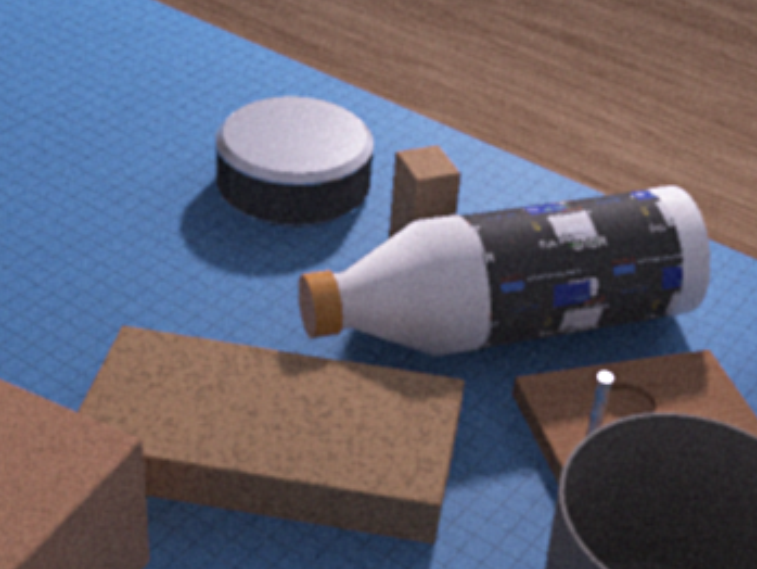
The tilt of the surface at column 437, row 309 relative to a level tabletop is 73 degrees.
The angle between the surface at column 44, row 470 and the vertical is 90 degrees.
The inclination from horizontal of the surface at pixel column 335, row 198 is 90 degrees.
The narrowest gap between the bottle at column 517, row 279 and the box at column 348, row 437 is 1.1 cm.
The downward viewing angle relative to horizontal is 38 degrees.
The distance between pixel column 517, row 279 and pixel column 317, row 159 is 15.1 cm.
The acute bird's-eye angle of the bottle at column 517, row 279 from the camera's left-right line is 18 degrees.
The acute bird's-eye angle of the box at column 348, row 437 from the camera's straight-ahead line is 83 degrees.
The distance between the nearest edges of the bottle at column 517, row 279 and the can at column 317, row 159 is 7.0 cm.
